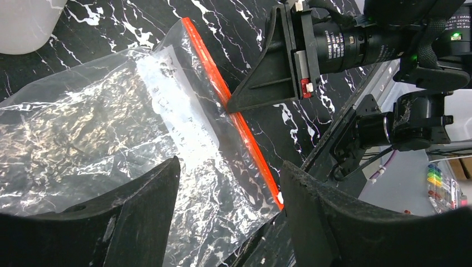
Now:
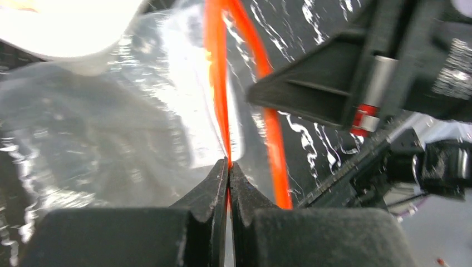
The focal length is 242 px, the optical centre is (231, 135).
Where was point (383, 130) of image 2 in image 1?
[348, 100]
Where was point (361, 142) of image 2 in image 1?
[333, 111]
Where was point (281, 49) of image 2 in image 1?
[247, 20]
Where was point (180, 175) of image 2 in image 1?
hidden
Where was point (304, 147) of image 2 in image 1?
[285, 122]
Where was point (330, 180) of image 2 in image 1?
[313, 153]
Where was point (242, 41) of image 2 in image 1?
[206, 11]
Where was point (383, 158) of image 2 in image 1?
[355, 125]
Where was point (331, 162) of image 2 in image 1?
[311, 135]
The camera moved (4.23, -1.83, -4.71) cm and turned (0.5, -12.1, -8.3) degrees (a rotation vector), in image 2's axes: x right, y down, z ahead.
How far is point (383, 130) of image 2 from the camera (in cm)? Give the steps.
Match in image 1: (348, 100)
Lens distortion: small
Corrected for the turn = (348, 100) rotated by (-0.5, 12.1, 8.3) degrees = (424, 121)
Shift in x = 424 - 383 = 41 px
Pixels from centre = 424 - 231 = 193 px
Depth = (focal length * move right - pixels from centre * move ahead) / shift = (242 * 4.23 - 193 * (-4.71)) / 41 = (1023.66 - (-909.03)) / 41 = 1932.69 / 41 = 47.1 cm
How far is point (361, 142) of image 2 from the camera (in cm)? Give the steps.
Match in image 1: (333, 111)
Lens distortion: small
Corrected for the turn = (333, 111) rotated by (-0.5, 12.1, 8.3) degrees = (403, 131)
Shift in x = 403 - 361 = 42 px
Pixels from centre = 403 - 231 = 172 px
Depth = (focal length * move right - pixels from centre * move ahead) / shift = (242 * 4.23 - 172 * (-4.71)) / 42 = (1023.66 - (-810.12)) / 42 = 1833.78 / 42 = 43.7 cm
